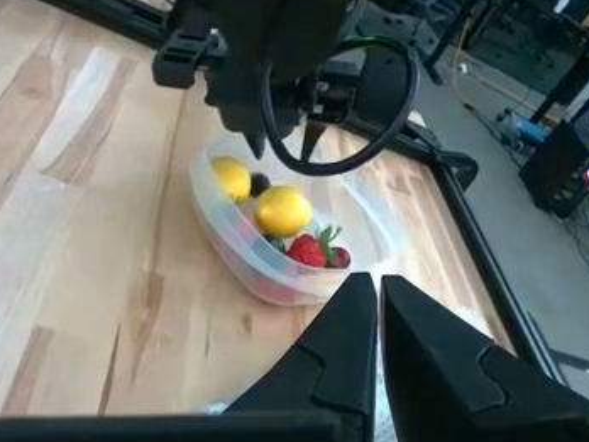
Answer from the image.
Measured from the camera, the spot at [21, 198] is 38.0 cm away.
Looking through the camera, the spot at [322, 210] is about 53.3 cm away.
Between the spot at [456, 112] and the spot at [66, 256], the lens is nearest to the spot at [66, 256].
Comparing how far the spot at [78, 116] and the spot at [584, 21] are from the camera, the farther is the spot at [584, 21].
